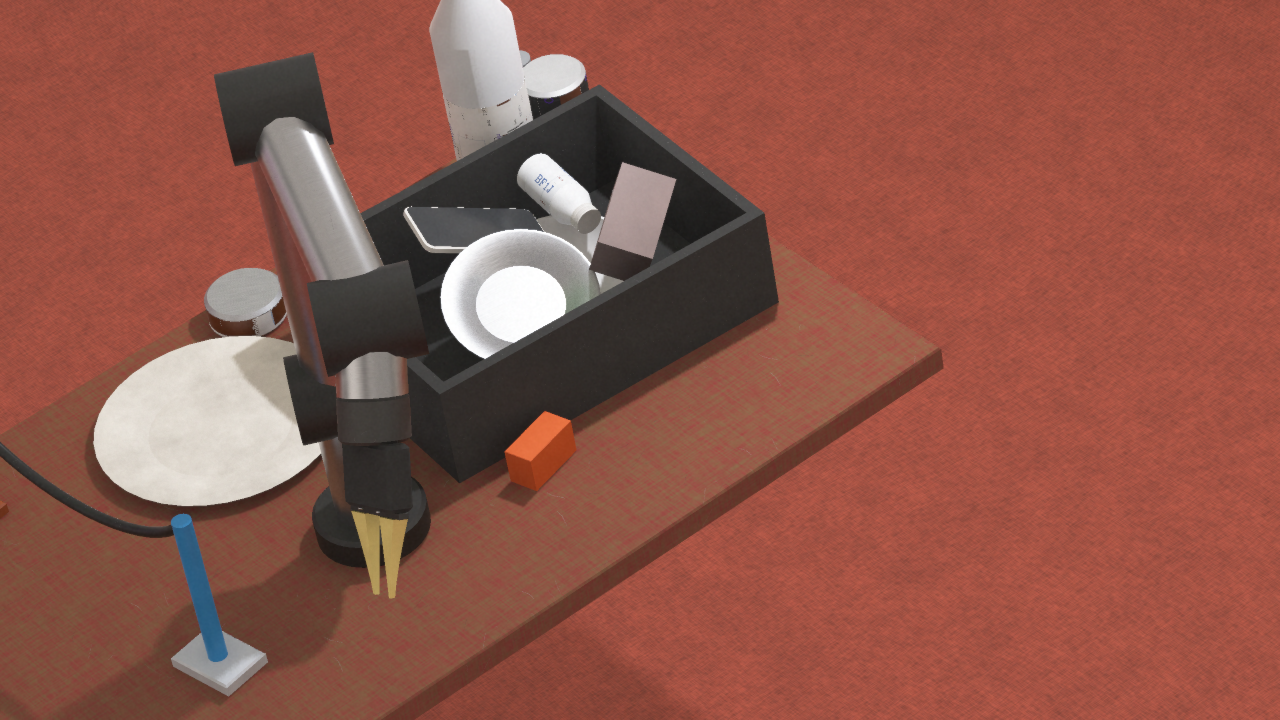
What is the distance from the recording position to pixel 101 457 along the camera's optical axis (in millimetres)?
5051

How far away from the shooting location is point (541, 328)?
16.211 ft

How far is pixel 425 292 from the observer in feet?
17.048

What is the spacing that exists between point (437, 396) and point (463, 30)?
43.9 cm

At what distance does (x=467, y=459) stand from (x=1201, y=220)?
171.4cm

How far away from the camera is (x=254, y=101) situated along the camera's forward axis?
15.040ft

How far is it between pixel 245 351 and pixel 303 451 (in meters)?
0.182

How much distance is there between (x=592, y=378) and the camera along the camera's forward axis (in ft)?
16.410

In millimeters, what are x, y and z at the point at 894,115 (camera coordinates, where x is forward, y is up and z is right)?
(6643, 329, 342)

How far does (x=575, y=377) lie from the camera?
16.361ft

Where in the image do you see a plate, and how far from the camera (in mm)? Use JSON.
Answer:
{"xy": [204, 424], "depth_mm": 5083}

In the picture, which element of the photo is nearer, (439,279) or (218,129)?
(439,279)

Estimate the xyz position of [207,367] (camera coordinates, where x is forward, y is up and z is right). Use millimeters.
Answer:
(5143, -8, -450)

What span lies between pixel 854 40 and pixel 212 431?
1.928m

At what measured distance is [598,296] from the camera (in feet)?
16.294

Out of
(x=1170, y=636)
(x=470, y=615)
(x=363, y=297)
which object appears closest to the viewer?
(x=363, y=297)

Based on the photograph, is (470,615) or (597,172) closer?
(470,615)

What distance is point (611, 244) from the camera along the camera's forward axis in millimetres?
5005
